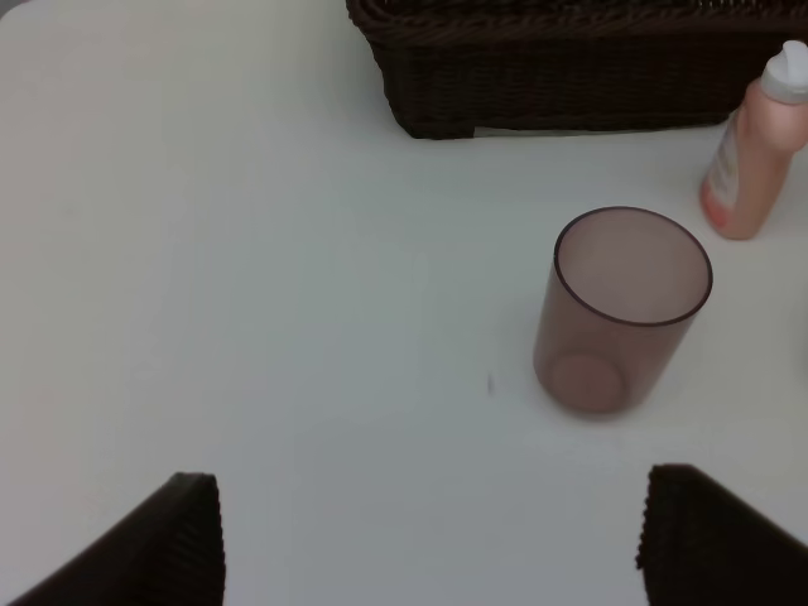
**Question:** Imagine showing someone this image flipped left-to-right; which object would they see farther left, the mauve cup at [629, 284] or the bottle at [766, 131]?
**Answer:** the bottle

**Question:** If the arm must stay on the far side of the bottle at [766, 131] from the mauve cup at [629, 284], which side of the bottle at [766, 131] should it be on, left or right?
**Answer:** right

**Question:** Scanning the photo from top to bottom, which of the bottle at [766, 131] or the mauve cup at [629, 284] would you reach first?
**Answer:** the bottle

